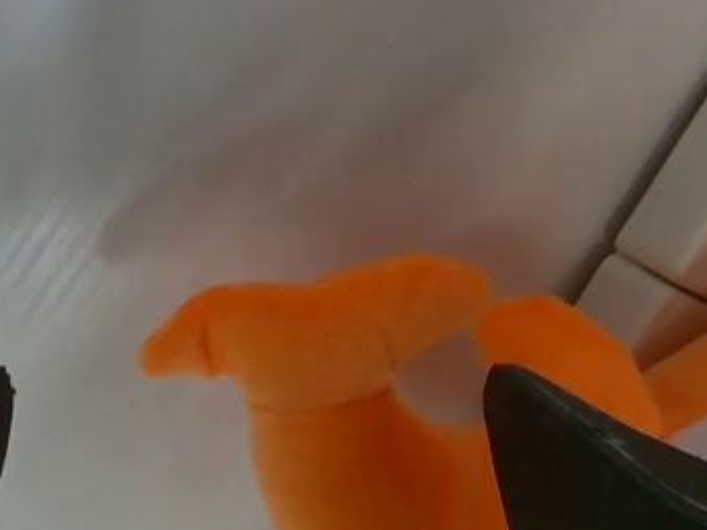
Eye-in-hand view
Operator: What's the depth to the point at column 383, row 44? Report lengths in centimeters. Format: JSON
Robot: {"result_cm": 17.8}
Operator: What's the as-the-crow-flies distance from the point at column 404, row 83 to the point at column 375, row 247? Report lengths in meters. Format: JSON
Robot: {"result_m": 0.040}
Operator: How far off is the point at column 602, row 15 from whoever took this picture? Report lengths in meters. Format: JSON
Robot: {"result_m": 0.201}
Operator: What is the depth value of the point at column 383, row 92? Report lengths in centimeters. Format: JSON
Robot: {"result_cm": 18.3}
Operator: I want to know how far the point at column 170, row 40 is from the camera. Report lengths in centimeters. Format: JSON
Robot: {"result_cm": 15.6}
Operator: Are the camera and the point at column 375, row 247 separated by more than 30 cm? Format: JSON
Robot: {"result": false}
